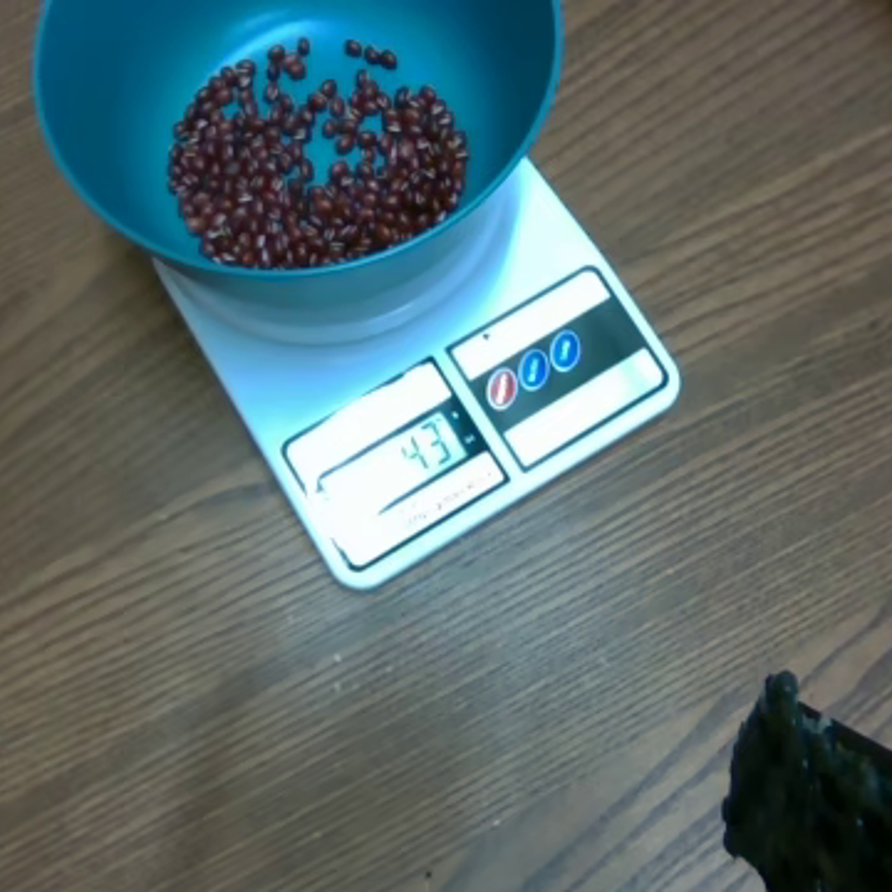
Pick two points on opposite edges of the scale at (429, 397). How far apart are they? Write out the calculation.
Physical size ≈ 15.2 cm
Edge pixels: (253, 433), (589, 238)
Size in pixels = √((589 - 253)² + (433 - 238)²) = 388 px
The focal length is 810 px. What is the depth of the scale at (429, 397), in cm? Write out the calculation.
Depth = focal length · physical size / size in pixels = 810 · 15.2 / 388 = 31.7 cm
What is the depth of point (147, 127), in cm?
30.7
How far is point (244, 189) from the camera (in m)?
0.305
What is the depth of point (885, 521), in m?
0.303
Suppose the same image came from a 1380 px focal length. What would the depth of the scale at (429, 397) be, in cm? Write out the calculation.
Depth = focal length · physical size / size in pixels = 1380 · 15.2 / 388 = 54.1 cm
